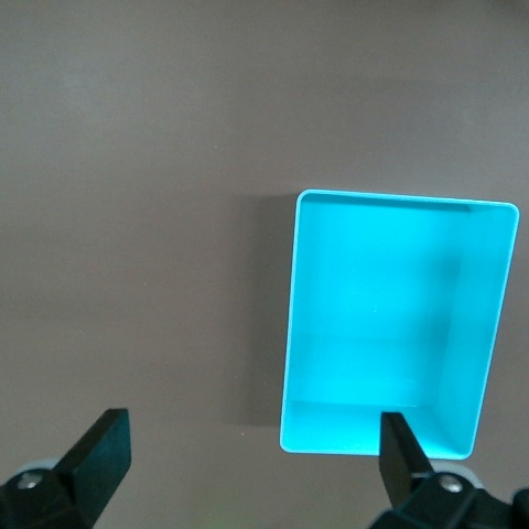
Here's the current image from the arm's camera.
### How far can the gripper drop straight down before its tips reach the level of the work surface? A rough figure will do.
Approx. 41cm

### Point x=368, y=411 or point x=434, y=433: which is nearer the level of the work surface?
Point x=368, y=411

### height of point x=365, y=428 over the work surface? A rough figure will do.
Approx. 5cm

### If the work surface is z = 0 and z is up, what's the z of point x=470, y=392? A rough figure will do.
Approx. 7cm

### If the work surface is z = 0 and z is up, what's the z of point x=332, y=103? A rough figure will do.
Approx. 0cm

